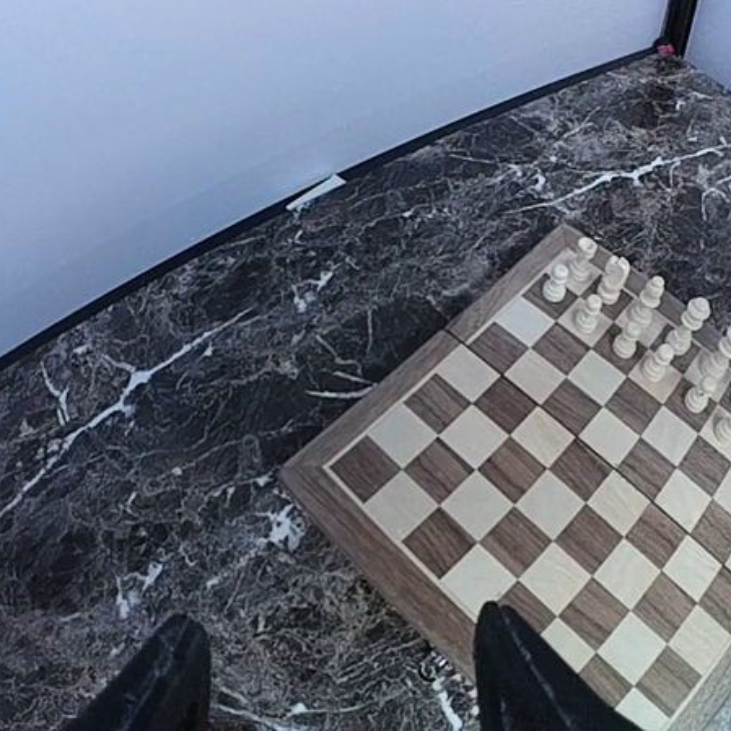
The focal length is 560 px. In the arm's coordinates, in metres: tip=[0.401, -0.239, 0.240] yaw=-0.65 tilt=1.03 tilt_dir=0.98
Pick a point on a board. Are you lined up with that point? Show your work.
Board: pixel (515, 469)
Spot straight below the gripper: (384, 669)
Offset right in the image ≈ 0.082 m
Offset up in the image ≈ 0.106 m
Image right, in the arm's axes = (cos(yaw), sin(yaw)) = (cos(-0.65), sin(-0.65)) = (0.796, -0.605)
Image up, in the arm's axes = (-sin(yaw), cos(yaw)) = (0.605, 0.796)
Move = offset right × image right + offset up × image up = 0.082 × (0.796, -0.605) + 0.106 × (0.605, 0.796) = (0.129, 0.035) m
Goal = tip + move = (0.401, -0.239) + (0.129, 0.035) = (0.530, -0.204) m
Length of the move = √(0.129² + 0.035²) = 0.134 m
Lined up (within 0.02 m)? 0.134 ≥ 0.02, so no
